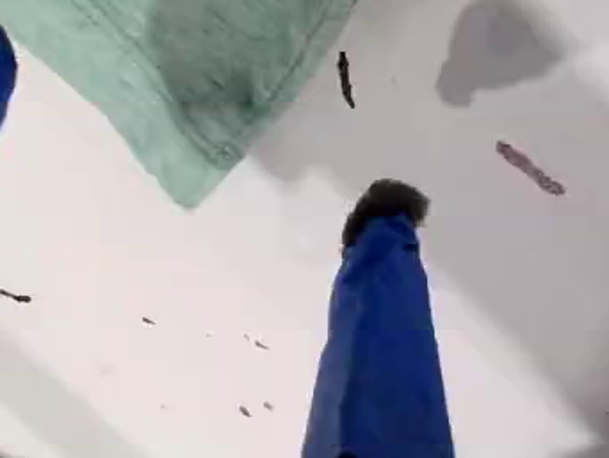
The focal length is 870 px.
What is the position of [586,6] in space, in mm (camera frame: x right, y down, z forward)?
(46, -36, 142)

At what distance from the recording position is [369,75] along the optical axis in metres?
0.17

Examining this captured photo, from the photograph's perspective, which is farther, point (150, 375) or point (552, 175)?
point (150, 375)

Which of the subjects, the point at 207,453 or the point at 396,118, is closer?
the point at 396,118

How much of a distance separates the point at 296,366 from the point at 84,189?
67mm

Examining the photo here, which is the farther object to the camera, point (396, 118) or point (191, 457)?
point (191, 457)

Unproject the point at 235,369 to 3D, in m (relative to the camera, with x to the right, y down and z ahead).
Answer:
(-0.018, 0.037, 0.226)

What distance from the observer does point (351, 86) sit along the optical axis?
0.552ft

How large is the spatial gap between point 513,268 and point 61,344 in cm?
13.8

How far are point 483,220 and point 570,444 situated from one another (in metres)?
0.06

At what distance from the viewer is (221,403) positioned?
9.31 inches

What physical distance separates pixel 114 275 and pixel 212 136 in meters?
0.06

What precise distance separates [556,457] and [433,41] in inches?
4.03

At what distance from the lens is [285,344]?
21.4 cm

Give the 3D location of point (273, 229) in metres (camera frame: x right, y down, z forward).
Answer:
(-0.007, 0.000, 0.195)

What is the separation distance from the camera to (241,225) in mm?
199

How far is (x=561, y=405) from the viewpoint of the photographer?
0.621 feet

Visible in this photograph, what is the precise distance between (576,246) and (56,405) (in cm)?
17.2

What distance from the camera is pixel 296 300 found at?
0.670ft

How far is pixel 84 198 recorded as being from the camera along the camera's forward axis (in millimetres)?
217

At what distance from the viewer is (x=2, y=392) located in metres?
0.28
